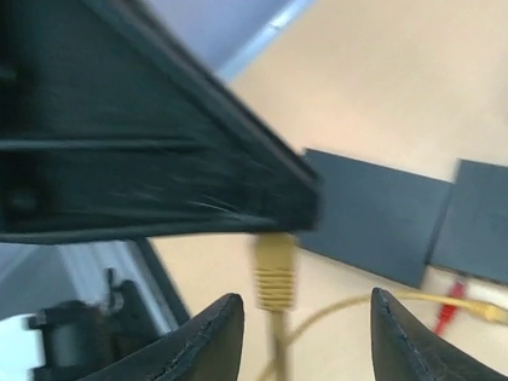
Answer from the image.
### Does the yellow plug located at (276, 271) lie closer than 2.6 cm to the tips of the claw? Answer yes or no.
Yes

